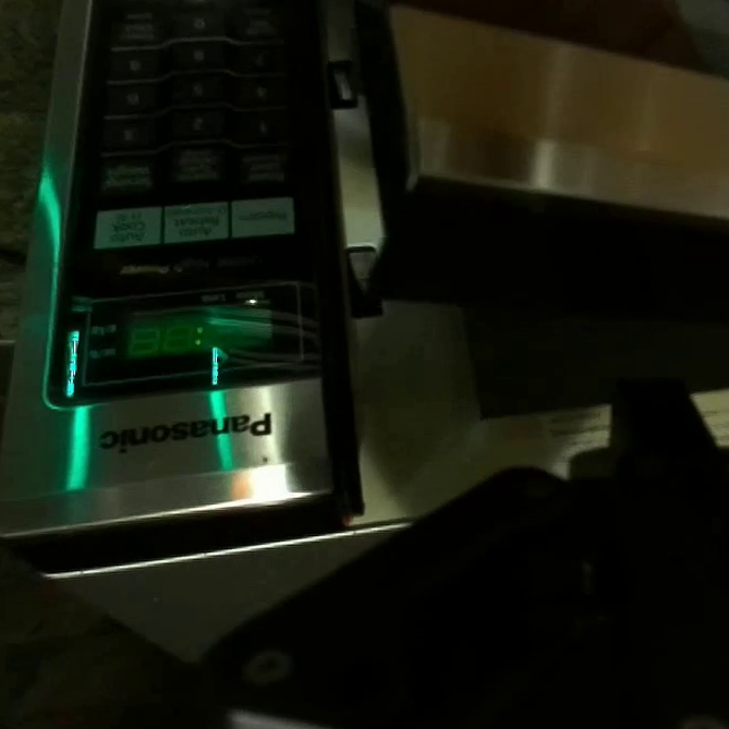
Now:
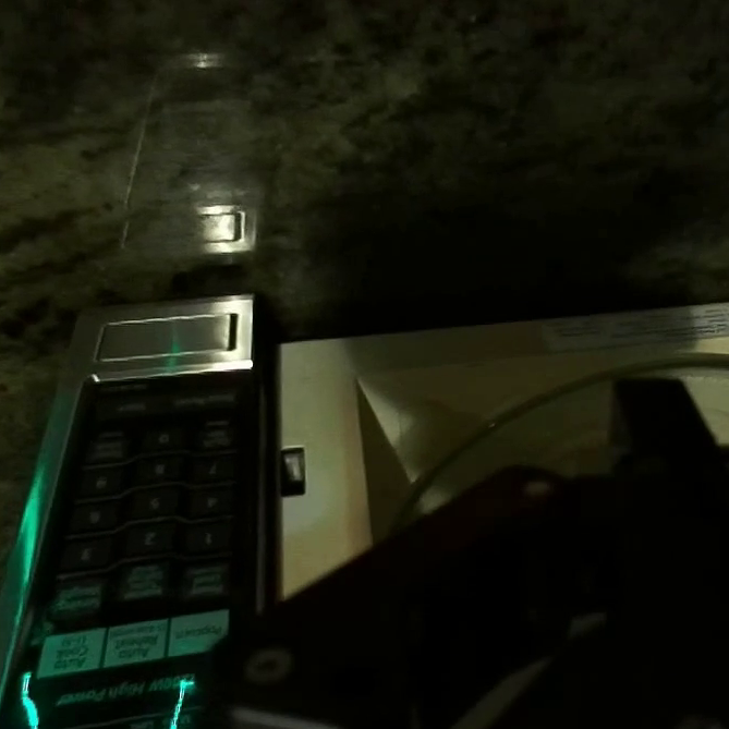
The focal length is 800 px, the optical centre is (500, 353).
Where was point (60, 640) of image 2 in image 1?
[114, 215]
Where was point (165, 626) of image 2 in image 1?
[225, 208]
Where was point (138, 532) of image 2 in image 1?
[184, 116]
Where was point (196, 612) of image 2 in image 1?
[258, 198]
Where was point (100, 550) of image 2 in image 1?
[144, 132]
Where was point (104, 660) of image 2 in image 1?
[164, 236]
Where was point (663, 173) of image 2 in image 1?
out of view
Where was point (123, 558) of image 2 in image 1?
[171, 141]
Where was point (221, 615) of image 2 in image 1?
[285, 202]
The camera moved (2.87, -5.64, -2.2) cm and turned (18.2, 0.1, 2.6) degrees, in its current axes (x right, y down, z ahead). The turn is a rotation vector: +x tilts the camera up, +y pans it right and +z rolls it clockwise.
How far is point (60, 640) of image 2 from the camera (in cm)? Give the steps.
In image 1: (114, 215)
Lens distortion: small
Corrected for the turn = (114, 215) rotated by (-18.2, -0.1, -2.6) degrees = (112, 489)
Disparity in y = 489 - 640 = -151 px
Pixels from centre = 489 - 353 = 136 px
Depth = (focal length × move down - pixels from centre × move ahead) / disparity = (800 × (-5.64) - 136 × (-2.2)) / (-151) = (-4512 - (-299.2)) / (-151) = -4212.8 / (-151) = 27.9 cm
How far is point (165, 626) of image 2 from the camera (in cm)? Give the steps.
In image 1: (225, 208)
Lens distortion: small
Corrected for the turn = (225, 208) rotated by (-18.2, -0.1, -2.6) degrees = (224, 477)
Disparity in y = 477 - 626 = -149 px
Pixels from centre = 477 - 353 = 124 px
Depth = (focal length × move down - pixels from centre × move ahead) / disparity = (800 × (-5.64) - 124 × (-2.2)) / (-149) = (-4512 - (-272.8)) / (-149) = -4239.2 / (-149) = 28.5 cm
